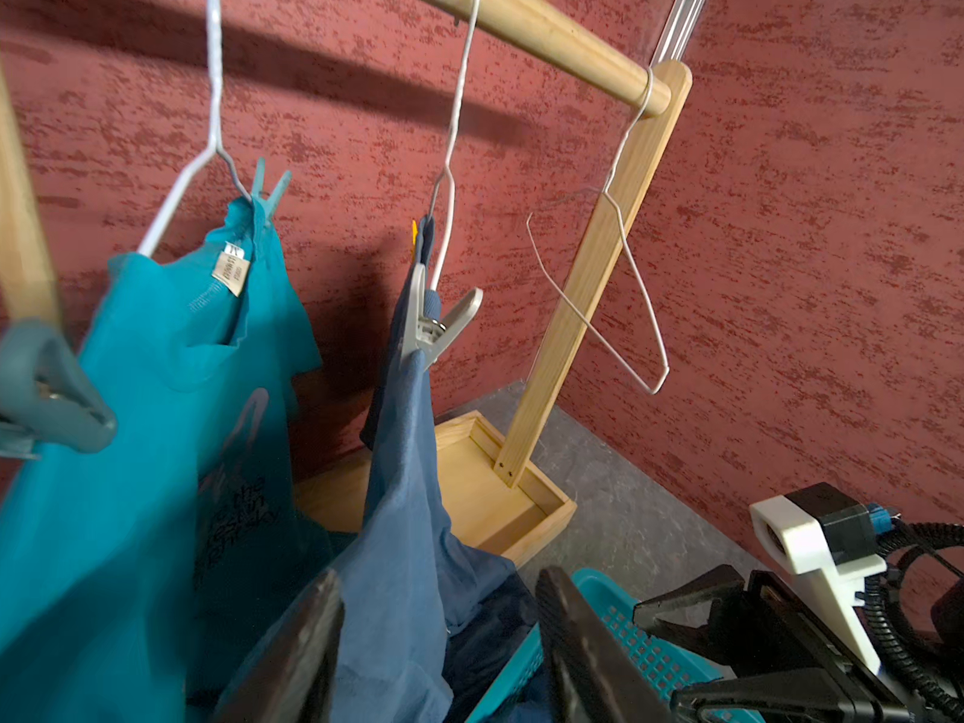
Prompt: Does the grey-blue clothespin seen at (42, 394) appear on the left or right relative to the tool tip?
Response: left

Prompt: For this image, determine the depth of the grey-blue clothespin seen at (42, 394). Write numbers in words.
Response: eighty-two millimetres

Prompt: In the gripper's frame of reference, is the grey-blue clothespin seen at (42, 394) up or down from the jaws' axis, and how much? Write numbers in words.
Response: up by forty-five millimetres

